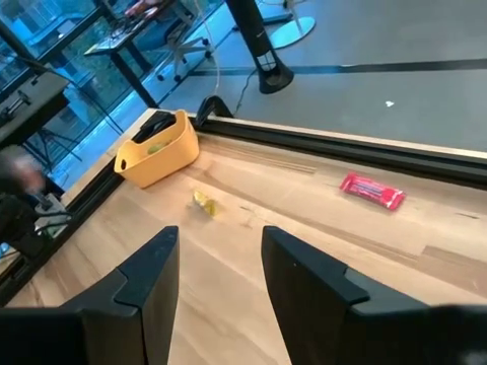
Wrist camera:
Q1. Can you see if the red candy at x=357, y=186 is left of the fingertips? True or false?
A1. False.

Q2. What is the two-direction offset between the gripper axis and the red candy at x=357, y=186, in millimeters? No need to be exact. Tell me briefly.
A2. Shift 167 millimeters to the right and 74 millimeters down.

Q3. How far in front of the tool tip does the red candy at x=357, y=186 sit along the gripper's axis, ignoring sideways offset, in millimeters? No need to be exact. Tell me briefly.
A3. 242 millimeters ahead.

